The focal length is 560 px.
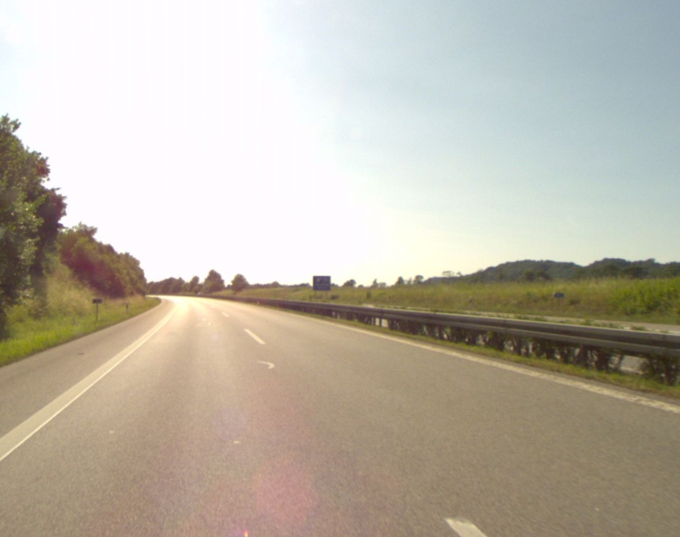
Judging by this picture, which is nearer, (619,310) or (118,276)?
(619,310)

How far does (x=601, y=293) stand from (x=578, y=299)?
138 cm

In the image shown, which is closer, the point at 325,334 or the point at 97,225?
the point at 325,334

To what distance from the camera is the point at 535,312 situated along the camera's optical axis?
35292mm

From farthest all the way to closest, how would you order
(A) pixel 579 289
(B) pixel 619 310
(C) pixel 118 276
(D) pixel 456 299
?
1. (C) pixel 118 276
2. (D) pixel 456 299
3. (A) pixel 579 289
4. (B) pixel 619 310

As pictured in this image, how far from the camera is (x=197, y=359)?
507 inches

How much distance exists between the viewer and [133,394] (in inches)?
330

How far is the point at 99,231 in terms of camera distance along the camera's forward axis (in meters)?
60.9

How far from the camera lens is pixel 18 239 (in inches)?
824

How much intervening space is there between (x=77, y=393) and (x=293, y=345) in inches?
308

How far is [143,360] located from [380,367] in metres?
5.55

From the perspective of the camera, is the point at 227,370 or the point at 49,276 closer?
the point at 227,370

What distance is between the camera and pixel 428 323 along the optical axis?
1637 cm

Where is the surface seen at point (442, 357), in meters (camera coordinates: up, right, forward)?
(-1.98, 2.03, 13.02)

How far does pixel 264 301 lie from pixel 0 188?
37.3m

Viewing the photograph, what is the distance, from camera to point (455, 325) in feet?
48.5

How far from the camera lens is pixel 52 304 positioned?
29780 mm

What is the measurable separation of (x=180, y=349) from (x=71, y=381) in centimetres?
528

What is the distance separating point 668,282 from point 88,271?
45243 millimetres

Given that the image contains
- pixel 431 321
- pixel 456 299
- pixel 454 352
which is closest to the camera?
pixel 454 352

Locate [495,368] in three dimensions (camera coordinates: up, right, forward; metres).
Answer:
(-1.91, 2.72, 11.43)

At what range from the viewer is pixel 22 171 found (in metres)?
20.0

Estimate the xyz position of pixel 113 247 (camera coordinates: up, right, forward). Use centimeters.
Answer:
(261, -2695, 6142)
